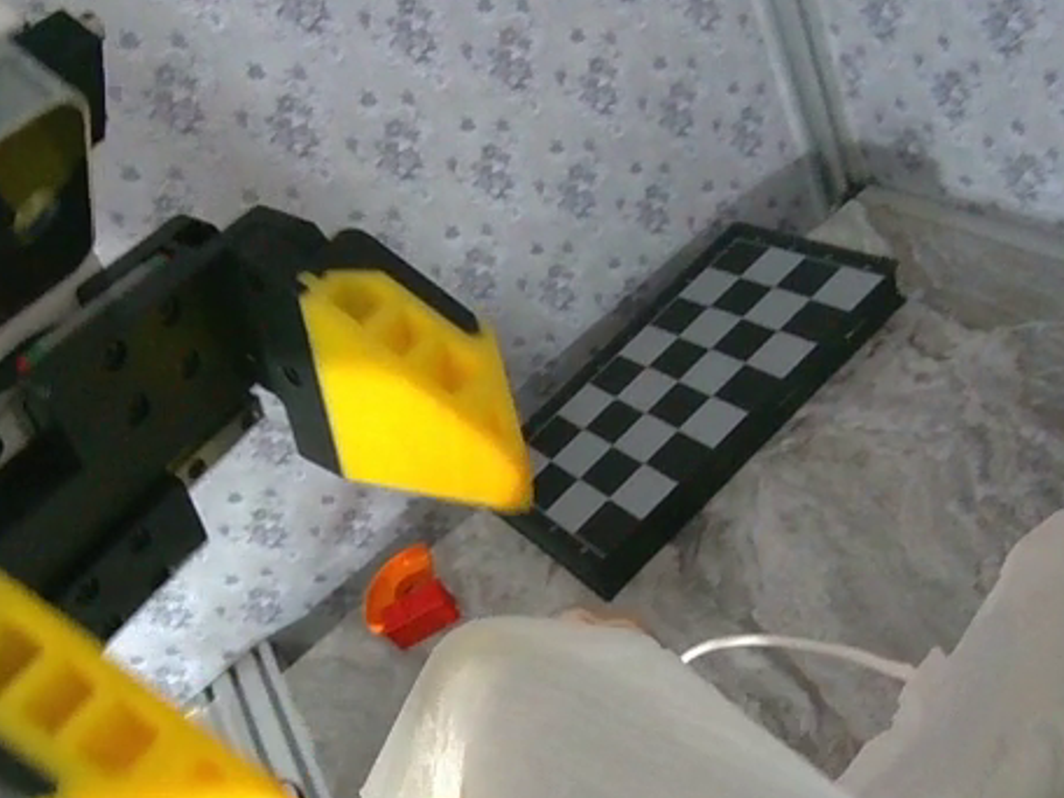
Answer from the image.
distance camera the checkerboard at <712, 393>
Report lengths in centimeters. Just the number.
73.8
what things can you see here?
there's a black and yellow gripper, a checkered board, a small red and orange item, some whitish translucent material and a white cord or handle.
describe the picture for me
a robot gripper with yellow fingertips reaches over a grey marbled surface holding a checkered board, a little red and orange object and some pale translucent material, with floral-patterned walls behind.
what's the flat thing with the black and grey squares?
a checkerboard
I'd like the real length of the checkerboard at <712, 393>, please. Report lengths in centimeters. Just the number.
35.9
